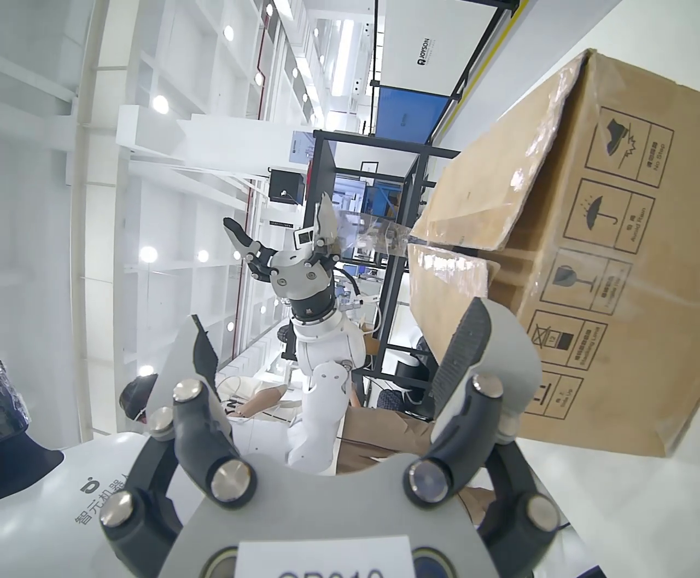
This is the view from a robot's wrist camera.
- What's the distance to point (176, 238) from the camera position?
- ~4.313 m.
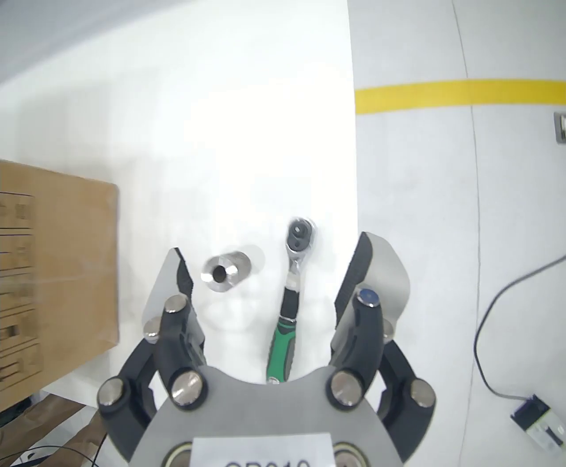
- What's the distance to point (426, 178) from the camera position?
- ~0.746 m.
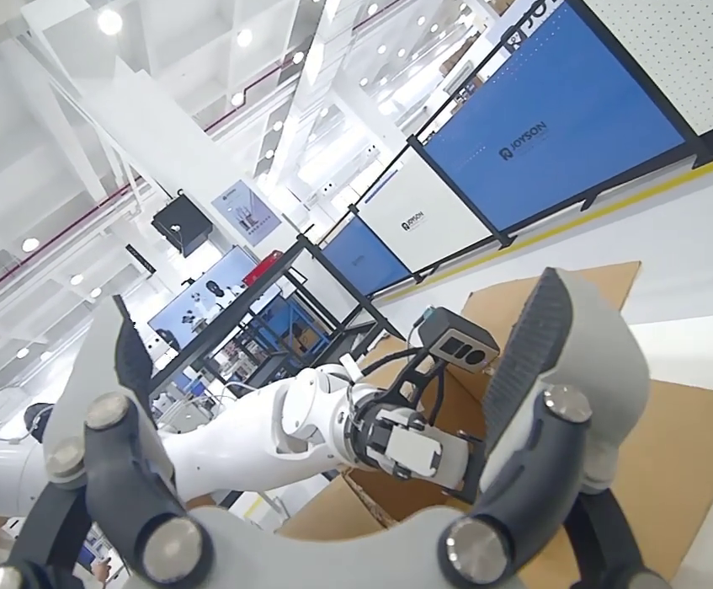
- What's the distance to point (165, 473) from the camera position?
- ~0.078 m.
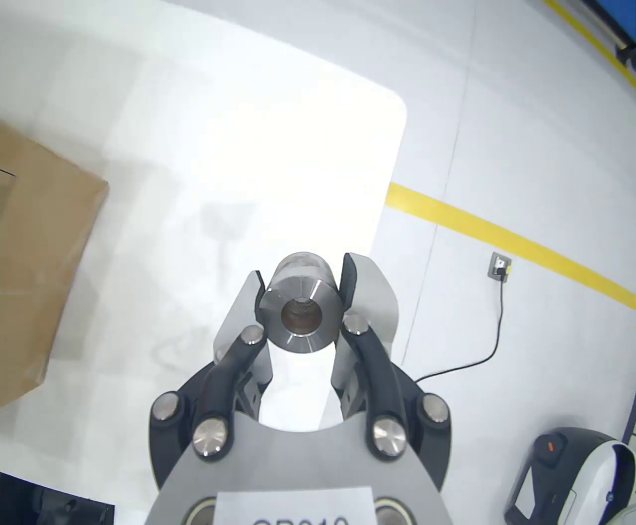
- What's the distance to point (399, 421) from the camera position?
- ~0.063 m.
